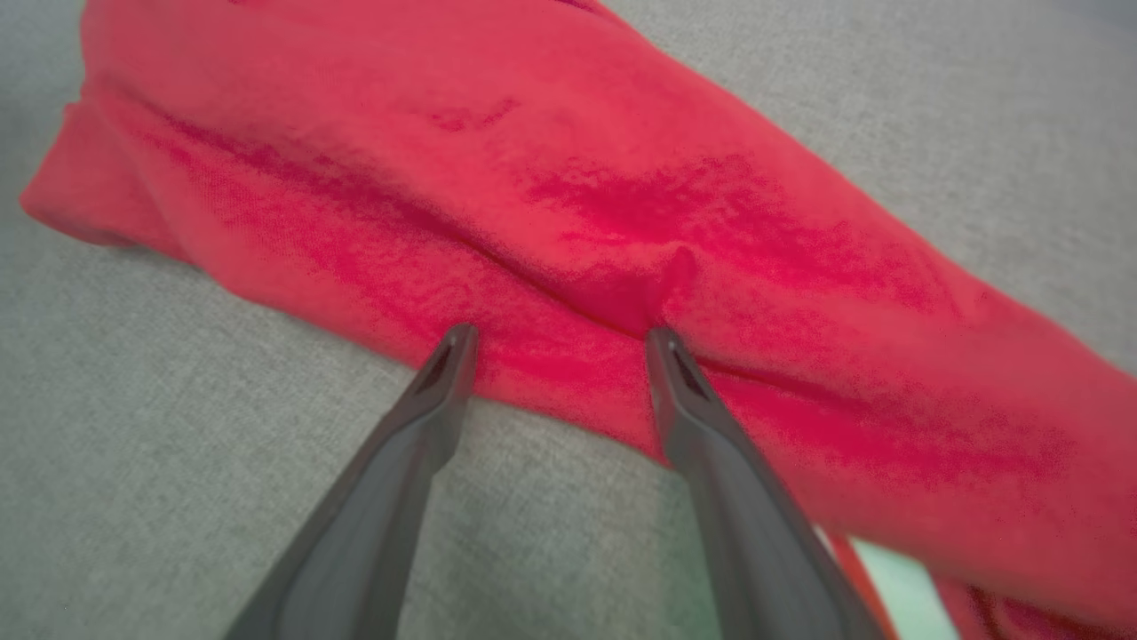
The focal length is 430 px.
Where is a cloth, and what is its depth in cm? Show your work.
Pixel: (622, 221)
Opposite edges: (566, 421), (717, 86)
Apparent span = √((717 - 566)² + (421 - 86)²) = 367 px
True span ≈ 9.0 cm
Depth = focal length × true span / apparent span = 430 × 9.0 / 367 = 10.5 cm
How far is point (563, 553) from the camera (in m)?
0.09
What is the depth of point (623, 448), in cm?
9.3
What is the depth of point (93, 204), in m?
0.12
